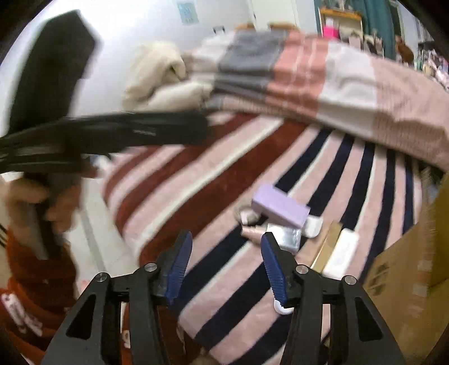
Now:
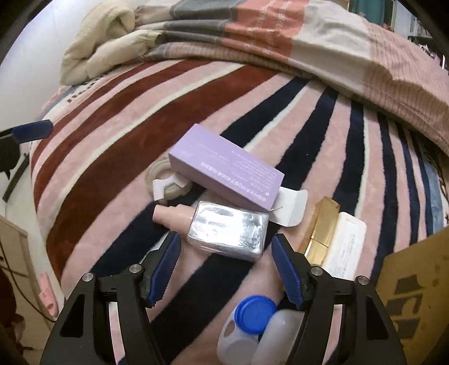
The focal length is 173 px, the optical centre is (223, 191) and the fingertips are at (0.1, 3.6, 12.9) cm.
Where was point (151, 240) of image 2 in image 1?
[237, 246]
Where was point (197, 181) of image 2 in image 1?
[264, 213]
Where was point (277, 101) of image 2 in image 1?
[308, 155]
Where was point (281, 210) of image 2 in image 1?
[308, 228]
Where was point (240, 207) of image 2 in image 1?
[286, 226]
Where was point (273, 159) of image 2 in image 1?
[305, 199]
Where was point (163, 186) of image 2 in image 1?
[246, 216]
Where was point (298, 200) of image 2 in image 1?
[318, 222]
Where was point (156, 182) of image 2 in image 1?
[242, 213]
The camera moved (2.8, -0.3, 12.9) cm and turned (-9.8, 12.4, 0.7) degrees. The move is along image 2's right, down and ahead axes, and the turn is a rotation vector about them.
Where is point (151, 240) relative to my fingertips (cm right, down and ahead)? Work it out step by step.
Match in image 1: (237, 246)
Lens distortion: too large to triangulate
Depth by eye ≈ 13.0 cm
Right of the camera ≈ -5.9 cm
Down from the camera ≈ 4.0 cm
From the fingertips = (right, down, depth) - fingertips = (-5.9, 4.0, 13.0) - (0.1, 3.6, 12.9) = (-6.0, 0.4, 0.1) cm
Would the fingertips close on that exact spot? no
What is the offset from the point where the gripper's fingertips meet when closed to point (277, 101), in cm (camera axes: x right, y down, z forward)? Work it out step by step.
Match in image 1: (308, 155)
Lens distortion: too large to triangulate
Depth by eye ≈ 23.3 cm
Right of the camera ≈ 8.3 cm
Down from the camera ≈ -13.9 cm
From the fingertips = (right, down, depth) - fingertips = (8.3, -13.9, 23.3) - (0.1, 3.6, 12.9) = (8.2, -17.5, 10.4) cm
Would the fingertips close on that exact spot? no
